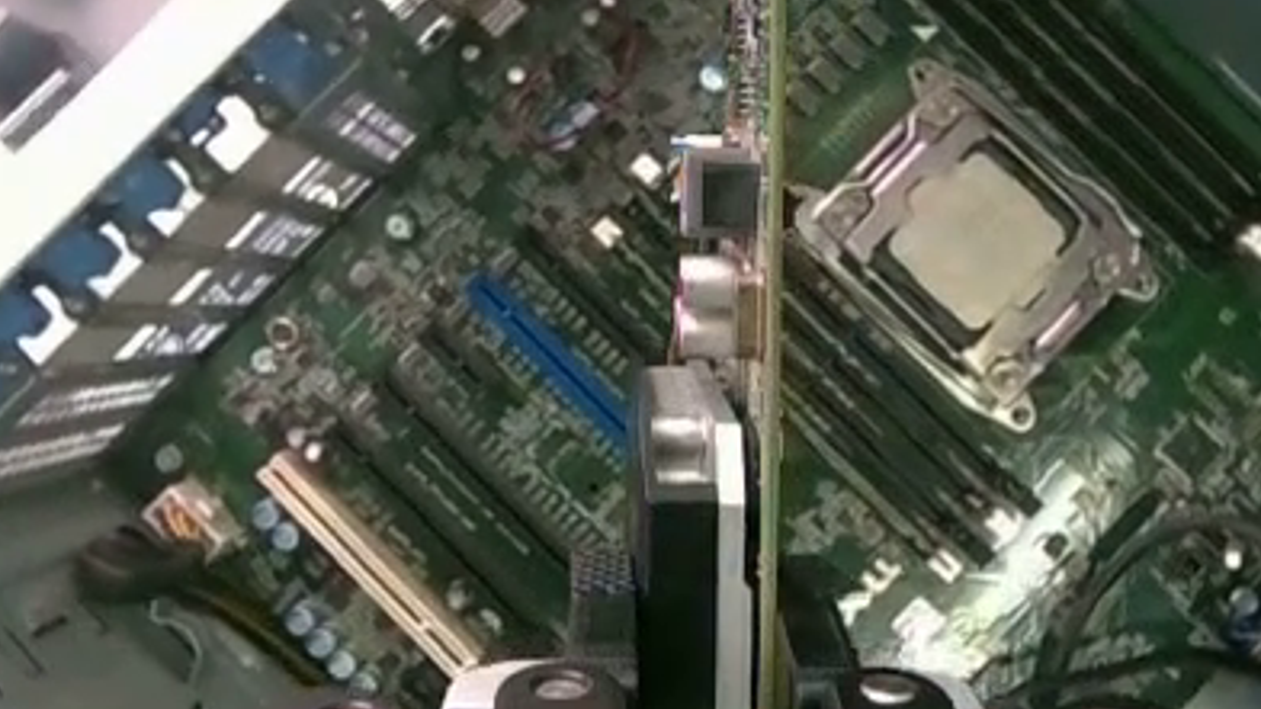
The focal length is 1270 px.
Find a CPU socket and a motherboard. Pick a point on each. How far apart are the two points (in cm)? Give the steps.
CPU socket: at (960, 232), depth ≈ 38.4 cm
Motherboard: at (1076, 306), depth ≈ 38.4 cm
Gap in the image plane ≈ 4.2 cm
Depth gap = 38.4 - 38.4 = 0.0 cm
Total distance = √(gap in the image plane² + depth gap²) = √(4.2² + 0.0²) = 4.2 cm
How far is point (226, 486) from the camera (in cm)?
38.7
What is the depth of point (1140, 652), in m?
0.38
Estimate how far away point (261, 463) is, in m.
0.39
